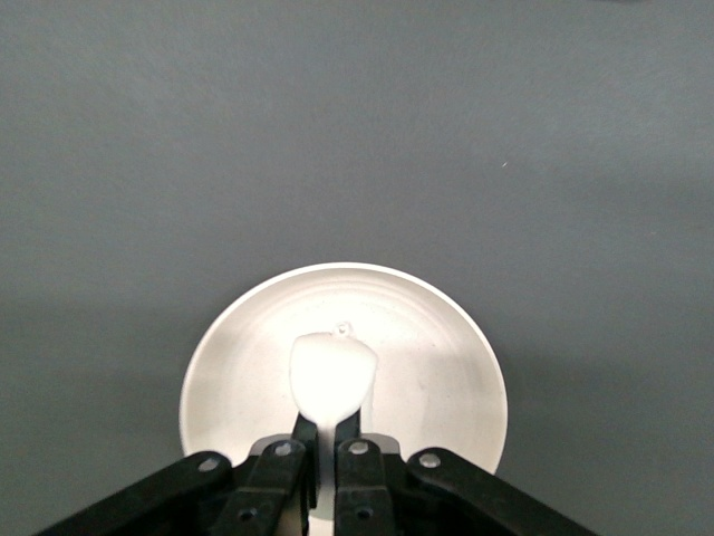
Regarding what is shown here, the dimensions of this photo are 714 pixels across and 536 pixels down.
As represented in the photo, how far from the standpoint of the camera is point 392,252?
11.08 inches

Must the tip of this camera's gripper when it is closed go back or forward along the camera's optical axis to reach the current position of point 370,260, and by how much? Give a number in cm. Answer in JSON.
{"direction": "forward", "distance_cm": 11.8}

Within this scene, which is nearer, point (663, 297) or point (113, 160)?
point (113, 160)

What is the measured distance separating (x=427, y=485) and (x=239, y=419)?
21.1cm

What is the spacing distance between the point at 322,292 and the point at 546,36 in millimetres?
210

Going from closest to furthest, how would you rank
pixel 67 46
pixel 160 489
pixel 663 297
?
pixel 160 489, pixel 67 46, pixel 663 297

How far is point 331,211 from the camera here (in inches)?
10.89

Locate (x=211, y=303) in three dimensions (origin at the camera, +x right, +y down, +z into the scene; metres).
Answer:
(-0.098, 0.020, 0.283)

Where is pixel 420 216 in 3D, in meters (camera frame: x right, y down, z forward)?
(0.038, -0.036, 0.278)

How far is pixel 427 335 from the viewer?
0.934ft

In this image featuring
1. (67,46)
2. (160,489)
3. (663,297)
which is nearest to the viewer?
(160,489)

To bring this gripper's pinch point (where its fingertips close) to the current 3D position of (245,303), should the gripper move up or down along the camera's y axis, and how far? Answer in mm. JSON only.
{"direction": "up", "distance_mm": 44}

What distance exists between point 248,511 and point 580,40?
0.31m

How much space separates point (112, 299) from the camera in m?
0.28

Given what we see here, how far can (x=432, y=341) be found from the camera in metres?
0.28

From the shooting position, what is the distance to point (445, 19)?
26.1cm

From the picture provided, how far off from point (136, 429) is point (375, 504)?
0.27 m

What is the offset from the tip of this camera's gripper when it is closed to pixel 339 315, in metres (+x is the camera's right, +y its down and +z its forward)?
(-0.003, -0.034, 0.118)

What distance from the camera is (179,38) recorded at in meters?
0.26

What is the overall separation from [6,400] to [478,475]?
0.33m

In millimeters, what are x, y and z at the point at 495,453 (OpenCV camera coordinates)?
(86, 114, 272)

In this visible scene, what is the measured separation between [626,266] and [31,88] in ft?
1.29

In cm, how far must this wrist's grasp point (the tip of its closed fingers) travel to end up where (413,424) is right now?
14.5

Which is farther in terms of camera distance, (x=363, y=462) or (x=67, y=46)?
(x=67, y=46)

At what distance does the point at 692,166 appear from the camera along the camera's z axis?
0.28 metres

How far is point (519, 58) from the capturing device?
0.872 feet

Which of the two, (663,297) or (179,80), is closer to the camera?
(179,80)
